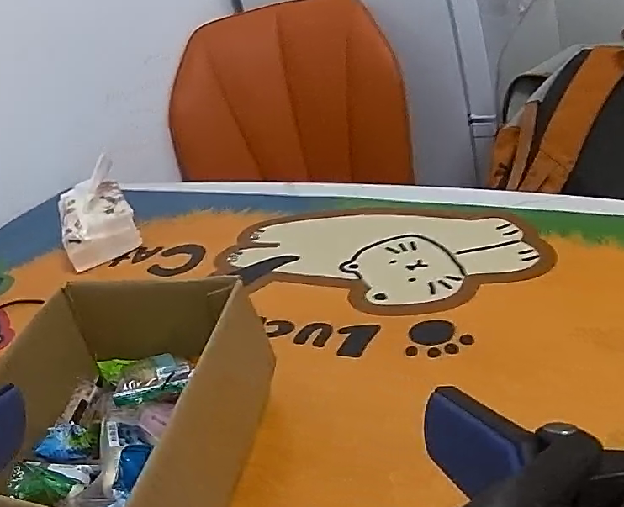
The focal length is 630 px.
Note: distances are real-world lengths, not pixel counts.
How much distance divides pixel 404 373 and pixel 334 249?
20.2cm

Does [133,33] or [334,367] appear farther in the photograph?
[133,33]

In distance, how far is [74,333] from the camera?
460 millimetres

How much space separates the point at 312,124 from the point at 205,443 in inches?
38.61

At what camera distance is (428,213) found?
2.117ft

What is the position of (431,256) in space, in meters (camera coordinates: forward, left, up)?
(0.574, -0.111, -0.003)

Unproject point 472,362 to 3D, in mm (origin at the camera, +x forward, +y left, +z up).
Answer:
(445, -118, -79)

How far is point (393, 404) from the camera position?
426 millimetres

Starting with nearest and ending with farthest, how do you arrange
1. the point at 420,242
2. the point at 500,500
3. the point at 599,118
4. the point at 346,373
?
the point at 500,500, the point at 346,373, the point at 420,242, the point at 599,118

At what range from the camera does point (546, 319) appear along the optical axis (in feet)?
1.521

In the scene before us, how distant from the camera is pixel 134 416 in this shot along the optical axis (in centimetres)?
37.6

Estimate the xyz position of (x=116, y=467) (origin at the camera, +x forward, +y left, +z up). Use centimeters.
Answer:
(34.0, 11.1, -12.6)

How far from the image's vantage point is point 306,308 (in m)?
0.548

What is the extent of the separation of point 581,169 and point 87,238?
2.112ft

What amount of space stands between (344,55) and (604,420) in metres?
0.949

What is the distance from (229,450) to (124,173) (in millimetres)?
869

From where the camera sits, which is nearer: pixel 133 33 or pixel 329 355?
pixel 329 355

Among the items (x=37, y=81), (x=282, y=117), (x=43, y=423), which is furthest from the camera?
(x=282, y=117)

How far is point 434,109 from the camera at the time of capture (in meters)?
1.265

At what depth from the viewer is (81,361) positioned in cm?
46.5

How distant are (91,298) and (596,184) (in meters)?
0.654

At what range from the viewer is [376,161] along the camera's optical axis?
3.983 feet
